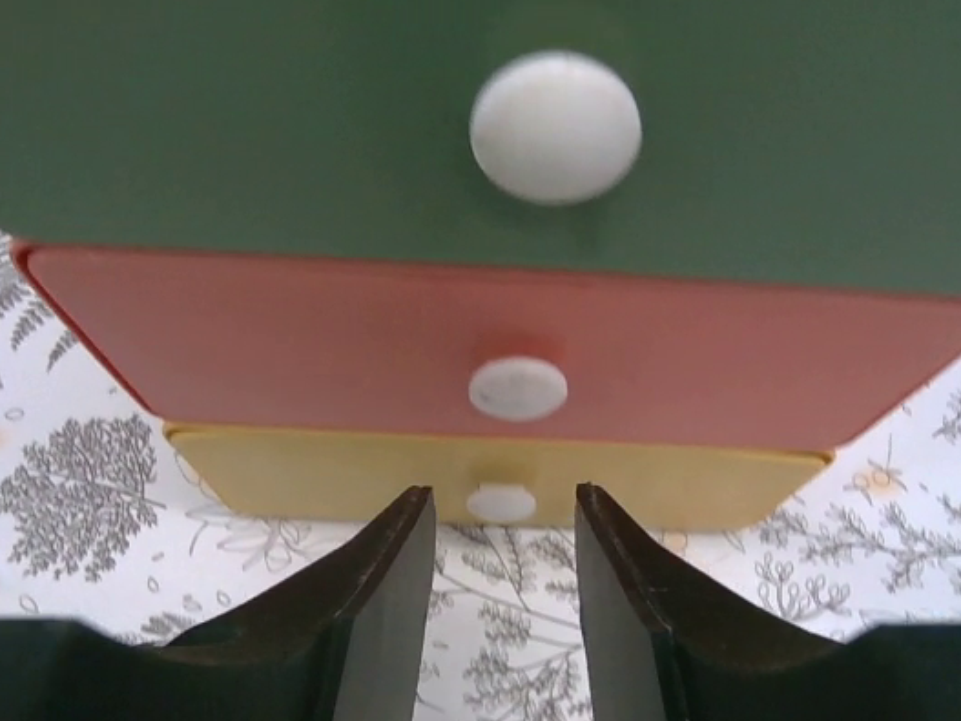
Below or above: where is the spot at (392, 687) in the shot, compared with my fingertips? Below.
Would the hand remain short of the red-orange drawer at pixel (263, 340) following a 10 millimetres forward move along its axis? Yep.
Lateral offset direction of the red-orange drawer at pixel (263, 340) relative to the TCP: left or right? left
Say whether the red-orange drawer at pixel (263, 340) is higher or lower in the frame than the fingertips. Higher.
